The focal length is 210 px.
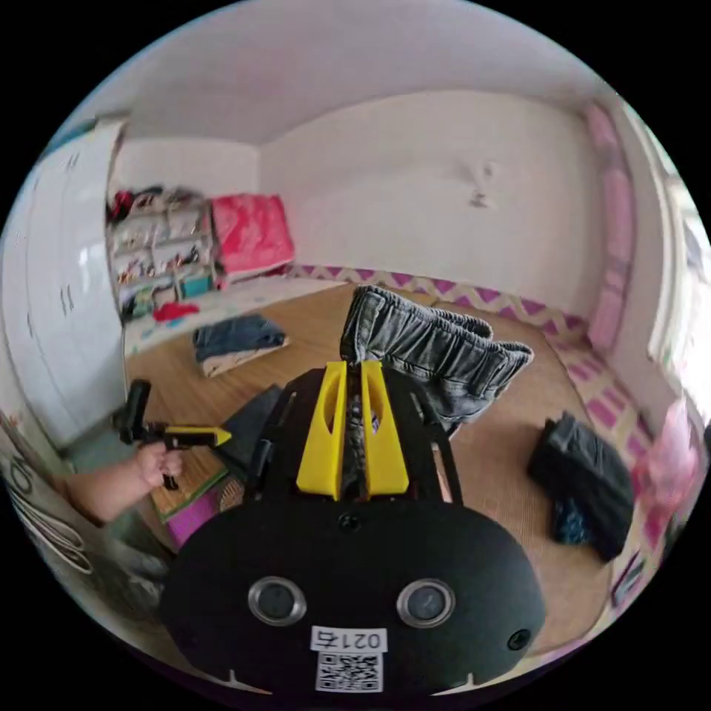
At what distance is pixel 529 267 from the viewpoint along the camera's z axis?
1.82 meters

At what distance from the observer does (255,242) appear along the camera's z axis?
303.2 centimetres

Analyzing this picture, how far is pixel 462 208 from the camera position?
1952 mm

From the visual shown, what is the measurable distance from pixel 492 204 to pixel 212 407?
315.2 centimetres

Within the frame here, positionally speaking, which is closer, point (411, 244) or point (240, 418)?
point (240, 418)

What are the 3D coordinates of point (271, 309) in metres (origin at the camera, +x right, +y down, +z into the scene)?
(-0.835, -0.495, 1.909)

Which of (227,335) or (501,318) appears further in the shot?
(501,318)

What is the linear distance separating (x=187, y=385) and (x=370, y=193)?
10.264 ft

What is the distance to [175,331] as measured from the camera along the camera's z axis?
1449mm

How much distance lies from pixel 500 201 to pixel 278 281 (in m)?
3.51

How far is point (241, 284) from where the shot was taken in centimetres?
313.5

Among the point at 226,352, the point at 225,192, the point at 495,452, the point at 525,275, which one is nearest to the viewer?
the point at 495,452

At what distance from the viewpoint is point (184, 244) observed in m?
2.48

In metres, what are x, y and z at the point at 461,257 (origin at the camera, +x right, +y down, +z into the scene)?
(1.299, -1.277, 2.236)

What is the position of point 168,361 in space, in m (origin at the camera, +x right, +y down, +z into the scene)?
(-1.189, 0.011, 1.004)

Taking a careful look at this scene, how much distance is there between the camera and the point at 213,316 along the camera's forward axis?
179.2 cm

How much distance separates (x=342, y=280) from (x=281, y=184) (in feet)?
7.85

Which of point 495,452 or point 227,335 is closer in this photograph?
point 495,452

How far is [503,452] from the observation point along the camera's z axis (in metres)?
0.58

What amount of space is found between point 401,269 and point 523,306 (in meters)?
1.69

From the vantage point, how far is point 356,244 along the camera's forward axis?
290.3 cm

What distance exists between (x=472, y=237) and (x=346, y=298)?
173.4 cm

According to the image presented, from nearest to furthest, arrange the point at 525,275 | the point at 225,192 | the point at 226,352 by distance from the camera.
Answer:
1. the point at 226,352
2. the point at 525,275
3. the point at 225,192
